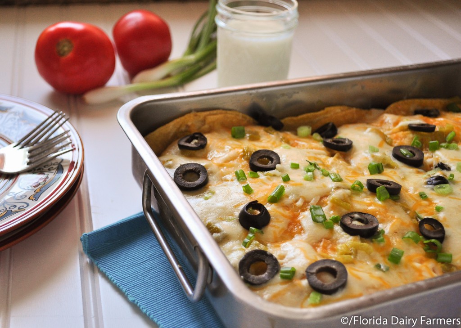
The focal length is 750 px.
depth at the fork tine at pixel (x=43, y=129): 50 centimeters
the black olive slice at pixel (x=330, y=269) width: 2 centimeters
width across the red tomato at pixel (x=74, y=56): 6 centimeters
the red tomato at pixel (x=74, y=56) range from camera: 59 centimeters
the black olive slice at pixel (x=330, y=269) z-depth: 40 centimeters
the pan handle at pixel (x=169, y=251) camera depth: 42 centimeters
